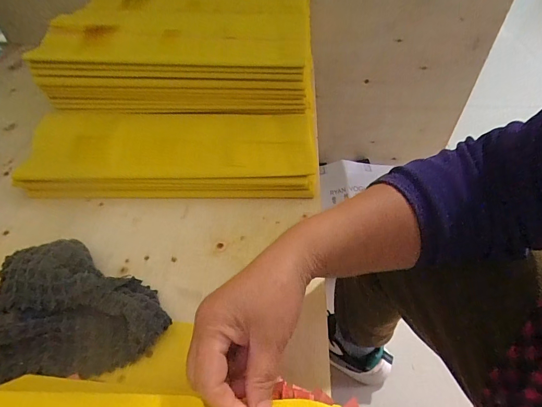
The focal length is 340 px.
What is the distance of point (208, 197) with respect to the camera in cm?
42.9

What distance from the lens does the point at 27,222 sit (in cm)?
41.2

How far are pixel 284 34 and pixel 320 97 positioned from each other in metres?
0.179

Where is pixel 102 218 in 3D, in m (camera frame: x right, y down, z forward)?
(-0.201, 0.018, 0.412)

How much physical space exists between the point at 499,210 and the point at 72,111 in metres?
0.548

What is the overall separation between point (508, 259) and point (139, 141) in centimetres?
44.7

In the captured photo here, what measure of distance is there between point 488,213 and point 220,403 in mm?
277

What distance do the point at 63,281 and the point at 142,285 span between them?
69 mm

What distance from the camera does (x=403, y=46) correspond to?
68.3 cm

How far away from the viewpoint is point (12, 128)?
53.8 centimetres

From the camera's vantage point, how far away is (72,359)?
30.9 cm

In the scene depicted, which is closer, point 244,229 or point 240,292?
point 240,292

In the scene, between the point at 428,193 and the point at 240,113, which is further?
the point at 240,113

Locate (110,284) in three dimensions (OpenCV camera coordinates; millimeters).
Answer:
(-156, 78, 334)

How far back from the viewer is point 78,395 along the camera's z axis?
9.18 inches

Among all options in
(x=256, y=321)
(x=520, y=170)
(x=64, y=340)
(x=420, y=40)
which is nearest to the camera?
(x=256, y=321)

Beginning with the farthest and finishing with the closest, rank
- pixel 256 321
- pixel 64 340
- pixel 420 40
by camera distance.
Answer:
pixel 420 40
pixel 64 340
pixel 256 321

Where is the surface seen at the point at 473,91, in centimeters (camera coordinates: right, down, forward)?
(45.5, -25.1, 74.9)

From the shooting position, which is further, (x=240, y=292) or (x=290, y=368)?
(x=290, y=368)

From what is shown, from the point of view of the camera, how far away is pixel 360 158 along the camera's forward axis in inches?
34.17

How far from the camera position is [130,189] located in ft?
1.391

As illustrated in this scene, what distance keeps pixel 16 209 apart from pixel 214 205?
239mm

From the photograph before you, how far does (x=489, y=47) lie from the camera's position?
714 mm
